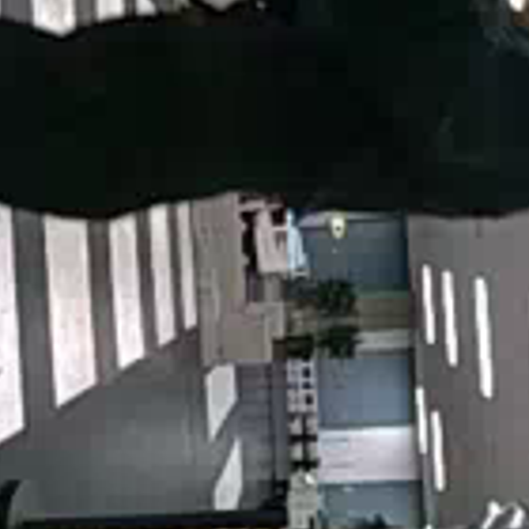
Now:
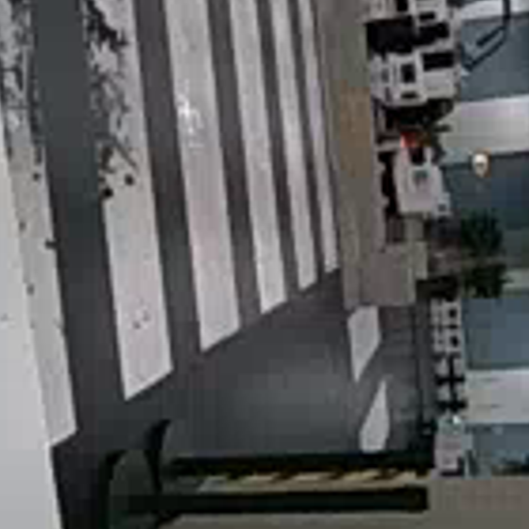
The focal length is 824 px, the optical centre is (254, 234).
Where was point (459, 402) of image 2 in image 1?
[311, 461]
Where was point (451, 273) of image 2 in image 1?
[307, 333]
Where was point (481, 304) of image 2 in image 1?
[335, 364]
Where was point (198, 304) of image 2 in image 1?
[53, 359]
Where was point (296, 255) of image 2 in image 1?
[156, 311]
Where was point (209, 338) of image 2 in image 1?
[64, 394]
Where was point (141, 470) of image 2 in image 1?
out of view
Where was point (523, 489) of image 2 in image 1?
out of view
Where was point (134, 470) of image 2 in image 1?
out of view
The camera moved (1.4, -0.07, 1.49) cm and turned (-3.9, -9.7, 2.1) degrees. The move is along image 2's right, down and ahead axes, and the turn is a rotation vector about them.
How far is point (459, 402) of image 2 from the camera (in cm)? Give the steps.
In image 1: (311, 461)
Lens distortion: small
With the camera's turn undone = (311, 461) rotated by (3.9, 9.7, -2.1) degrees = (460, 402)
Shift in x = 460 - 459 = 1 px, too small to triangulate
Estimated depth ≈ 1407.6 cm
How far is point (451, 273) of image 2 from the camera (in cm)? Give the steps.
In image 1: (307, 333)
Lens distortion: small
With the camera's turn undone = (307, 333) rotated by (3.9, 9.7, -2.1) degrees = (452, 274)
Shift in x = 452 - 451 = 1 px, too small to triangulate
Estimated depth ≈ 1395.8 cm
